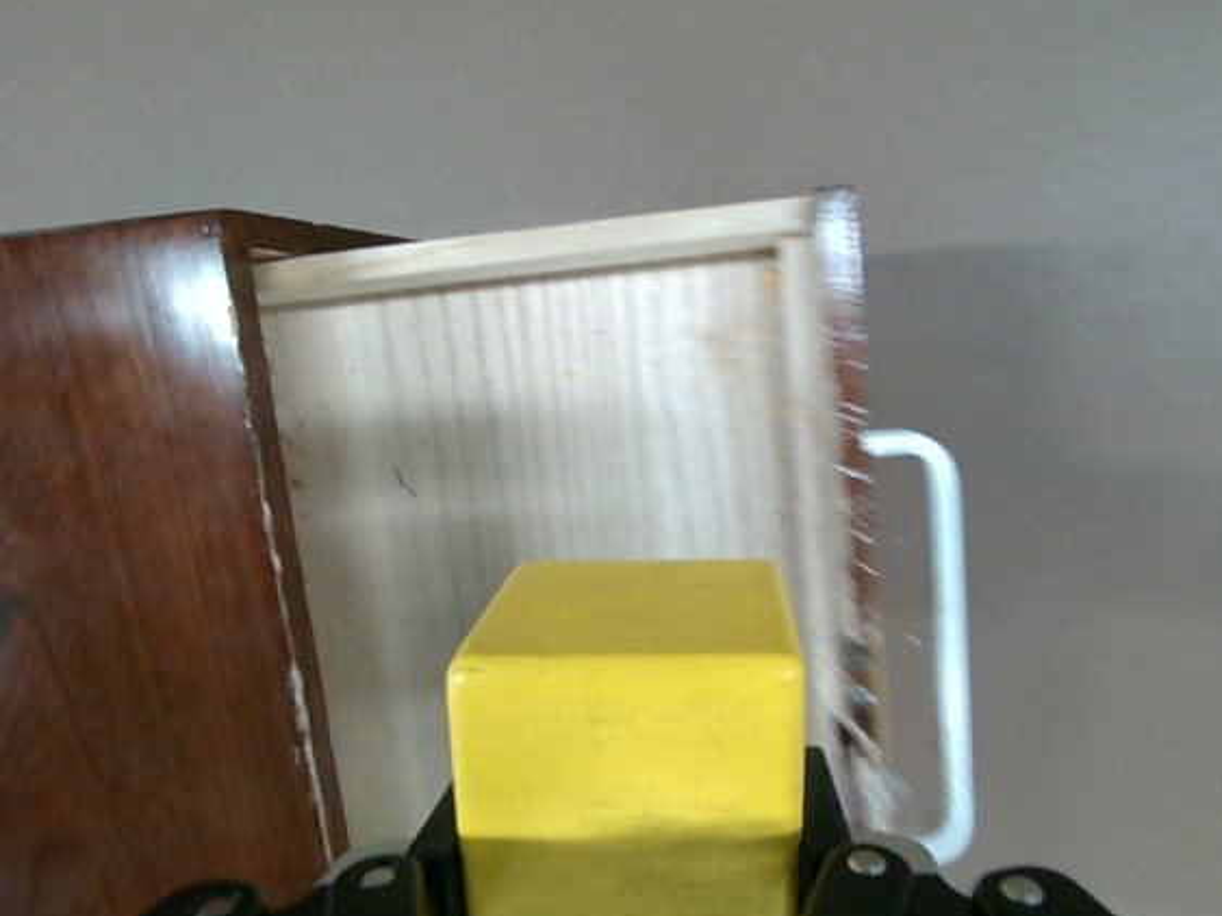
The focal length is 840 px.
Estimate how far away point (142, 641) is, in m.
0.219
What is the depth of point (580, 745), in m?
0.116
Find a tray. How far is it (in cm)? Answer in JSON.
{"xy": [545, 415], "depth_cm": 26.6}
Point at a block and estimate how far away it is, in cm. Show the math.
Location: (626, 719)
Opposite edges: (452, 762), (802, 762)
Apparent span = 802 - 452 = 350 px
Actual span ~ 4.9 cm
Distance = focal length * actual span / apparent span = 840 * 4.9 / 350 = 11.8 cm
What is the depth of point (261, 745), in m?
0.221
